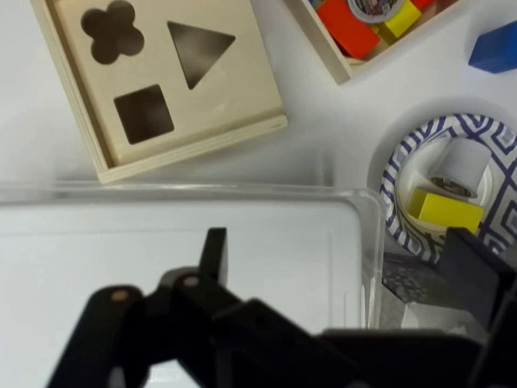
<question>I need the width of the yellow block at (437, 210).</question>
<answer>Around 2.8 centimetres across.</answer>
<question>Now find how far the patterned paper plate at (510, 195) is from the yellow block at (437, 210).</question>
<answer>Estimated: 6.8 centimetres.</answer>
